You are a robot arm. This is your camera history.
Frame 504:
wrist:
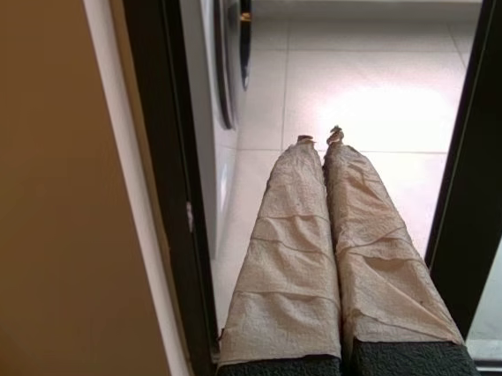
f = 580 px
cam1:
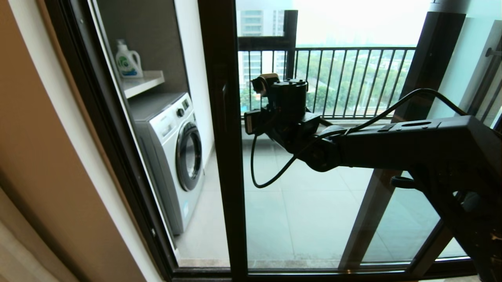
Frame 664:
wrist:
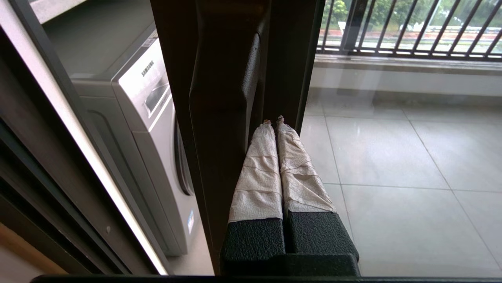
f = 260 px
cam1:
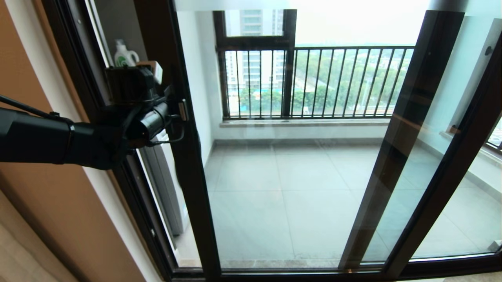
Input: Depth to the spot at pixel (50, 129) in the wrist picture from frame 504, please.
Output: 0.697 m from the camera.
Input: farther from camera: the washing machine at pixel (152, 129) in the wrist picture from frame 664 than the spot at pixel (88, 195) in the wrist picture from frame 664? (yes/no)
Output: Yes
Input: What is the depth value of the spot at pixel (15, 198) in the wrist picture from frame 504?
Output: Somewhere near 0.800 m.
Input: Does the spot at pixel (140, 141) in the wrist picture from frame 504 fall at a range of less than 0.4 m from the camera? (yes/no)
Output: No
